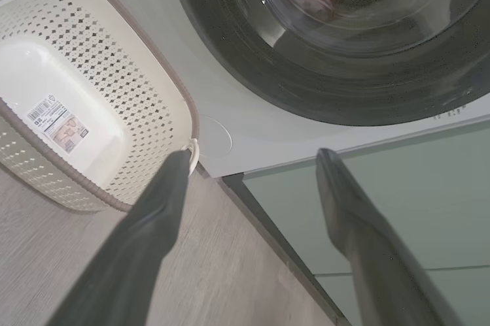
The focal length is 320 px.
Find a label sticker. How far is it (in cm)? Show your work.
Position in the image: (54, 120)
Edge pixels: (37, 104), (78, 142)
Size in pixels = √((78 - 37)² + (142 - 104)²) = 56 px
True size ≈ 8.3 cm
Distance from the camera = focal length × true size / size in pixels = 320 × 8.3 / 56 = 47.4 cm
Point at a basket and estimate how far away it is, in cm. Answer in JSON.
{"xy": [66, 95], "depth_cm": 52.8}
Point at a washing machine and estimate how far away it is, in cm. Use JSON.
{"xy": [365, 20], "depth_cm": 49.8}
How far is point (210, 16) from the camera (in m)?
0.452
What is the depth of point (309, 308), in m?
1.082
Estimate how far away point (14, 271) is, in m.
0.411
